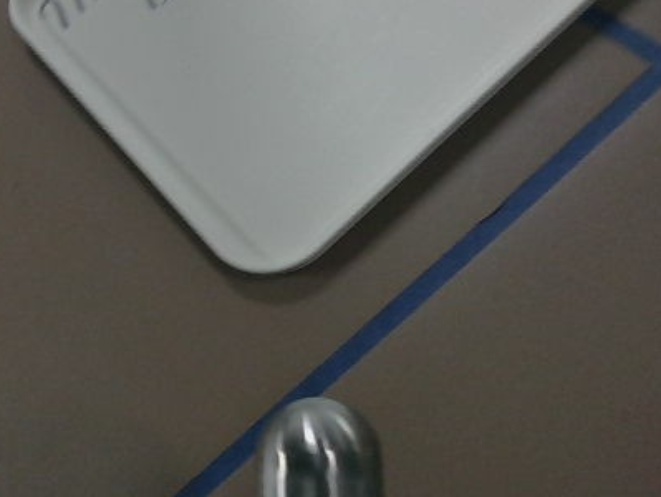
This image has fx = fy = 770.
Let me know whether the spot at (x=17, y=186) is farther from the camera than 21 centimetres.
Yes.
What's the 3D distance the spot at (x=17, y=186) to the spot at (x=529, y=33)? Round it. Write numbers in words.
Twenty-seven centimetres.
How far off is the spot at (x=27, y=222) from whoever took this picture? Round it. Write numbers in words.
Thirty-nine centimetres.
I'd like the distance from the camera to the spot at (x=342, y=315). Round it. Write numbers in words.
Thirty-three centimetres.
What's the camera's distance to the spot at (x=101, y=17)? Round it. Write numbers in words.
Forty-three centimetres.
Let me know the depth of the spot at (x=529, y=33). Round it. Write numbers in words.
Thirty-five centimetres.
